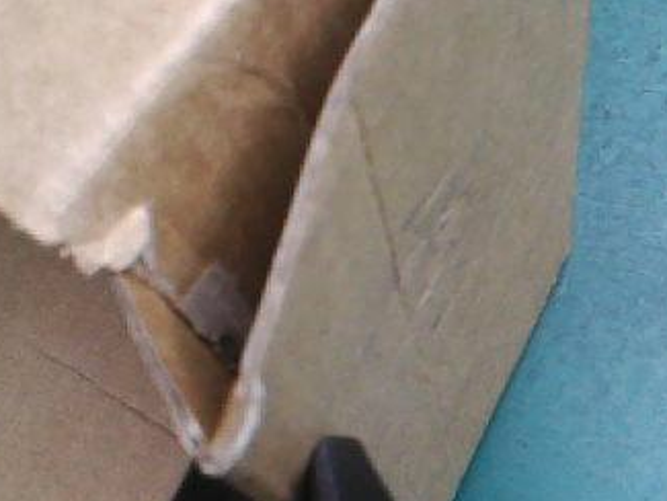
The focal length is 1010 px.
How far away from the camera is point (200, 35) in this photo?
8.0 centimetres

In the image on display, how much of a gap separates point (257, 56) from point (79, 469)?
0.22m

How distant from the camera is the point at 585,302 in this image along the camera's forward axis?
0.27 m

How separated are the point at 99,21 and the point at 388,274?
0.05 m

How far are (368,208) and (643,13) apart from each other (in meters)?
0.21

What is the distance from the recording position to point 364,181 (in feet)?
0.33

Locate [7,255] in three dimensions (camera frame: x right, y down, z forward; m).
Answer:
(-0.099, 0.002, 0.303)

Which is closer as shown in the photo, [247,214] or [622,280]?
[247,214]

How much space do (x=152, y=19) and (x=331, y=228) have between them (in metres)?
0.03

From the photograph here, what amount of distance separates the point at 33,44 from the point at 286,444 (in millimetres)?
48

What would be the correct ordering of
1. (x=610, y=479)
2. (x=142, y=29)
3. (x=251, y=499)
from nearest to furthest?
(x=142, y=29) < (x=251, y=499) < (x=610, y=479)

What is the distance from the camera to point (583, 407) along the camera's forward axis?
26.3cm

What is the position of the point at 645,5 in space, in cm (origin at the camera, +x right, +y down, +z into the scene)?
(8.7, -6.9, 29.1)

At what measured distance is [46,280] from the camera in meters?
0.30

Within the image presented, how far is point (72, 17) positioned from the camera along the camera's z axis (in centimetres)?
8.2

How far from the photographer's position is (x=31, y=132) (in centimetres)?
7.9

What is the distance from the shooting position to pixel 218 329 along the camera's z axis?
3.79 inches

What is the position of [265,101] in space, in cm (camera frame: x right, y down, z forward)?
(-0.6, -1.3, 8.9)

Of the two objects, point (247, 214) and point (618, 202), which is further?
point (618, 202)

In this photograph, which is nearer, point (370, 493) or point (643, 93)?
point (370, 493)

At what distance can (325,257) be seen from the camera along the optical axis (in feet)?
0.32

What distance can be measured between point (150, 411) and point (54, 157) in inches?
8.39

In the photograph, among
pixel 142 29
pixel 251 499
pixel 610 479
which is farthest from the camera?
pixel 610 479
